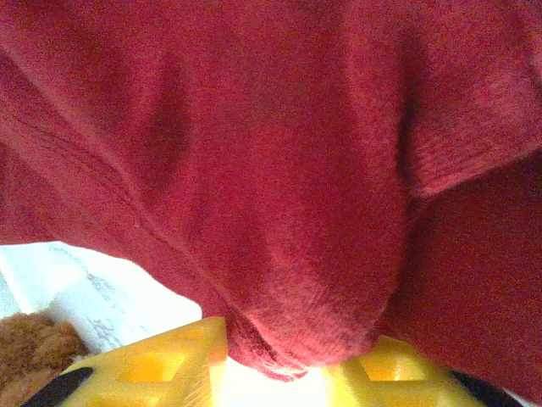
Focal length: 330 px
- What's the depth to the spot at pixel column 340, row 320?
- The camera is 6.8 centimeters from the spot at pixel column 340, row 320.
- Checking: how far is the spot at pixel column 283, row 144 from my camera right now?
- Approximately 6.8 centimeters.
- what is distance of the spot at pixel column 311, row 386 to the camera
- 10.9 centimeters.
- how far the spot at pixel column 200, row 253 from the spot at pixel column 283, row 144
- Approximately 3.5 centimeters.
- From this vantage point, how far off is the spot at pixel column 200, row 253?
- It's roughly 8.3 centimeters from the lens.
